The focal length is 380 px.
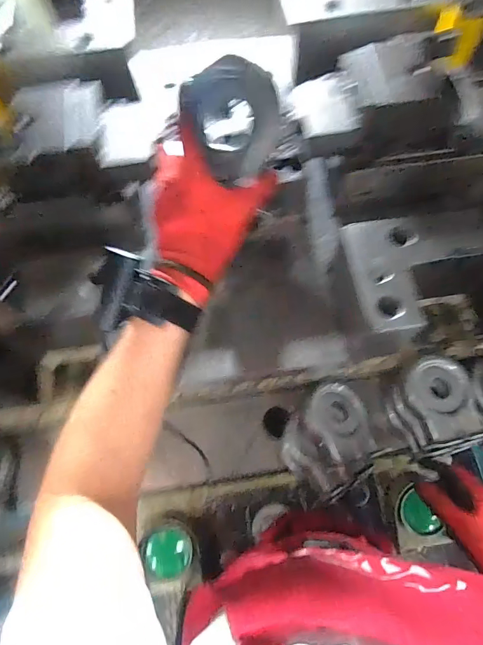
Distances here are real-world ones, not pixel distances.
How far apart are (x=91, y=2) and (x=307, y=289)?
0.535m

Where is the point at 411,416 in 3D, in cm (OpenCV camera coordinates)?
(23.5, 13.1, 51.4)

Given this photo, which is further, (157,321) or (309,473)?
(309,473)

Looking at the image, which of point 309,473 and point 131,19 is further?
point 131,19

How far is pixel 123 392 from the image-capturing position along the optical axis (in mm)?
292

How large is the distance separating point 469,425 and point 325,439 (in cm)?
19.6

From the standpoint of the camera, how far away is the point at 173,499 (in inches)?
21.51

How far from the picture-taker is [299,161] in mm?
504

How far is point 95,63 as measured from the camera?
571mm

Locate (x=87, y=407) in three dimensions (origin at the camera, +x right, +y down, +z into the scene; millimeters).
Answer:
(-118, 65, 291)

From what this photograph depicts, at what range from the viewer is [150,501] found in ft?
1.766

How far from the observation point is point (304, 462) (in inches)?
20.25

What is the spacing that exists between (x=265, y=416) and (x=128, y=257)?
0.338 metres

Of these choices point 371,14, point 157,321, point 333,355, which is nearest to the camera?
point 157,321

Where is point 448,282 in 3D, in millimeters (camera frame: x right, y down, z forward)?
(280, -54, 510)

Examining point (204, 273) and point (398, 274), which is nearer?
point (204, 273)

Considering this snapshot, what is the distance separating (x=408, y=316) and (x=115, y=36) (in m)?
0.564

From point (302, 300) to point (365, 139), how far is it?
0.694 feet

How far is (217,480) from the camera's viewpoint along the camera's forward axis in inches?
21.97

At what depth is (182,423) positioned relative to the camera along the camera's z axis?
0.567m

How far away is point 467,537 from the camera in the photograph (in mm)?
359

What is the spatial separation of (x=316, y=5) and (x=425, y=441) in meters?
0.641

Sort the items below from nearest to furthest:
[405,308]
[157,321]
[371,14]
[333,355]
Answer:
[157,321] < [405,308] < [333,355] < [371,14]
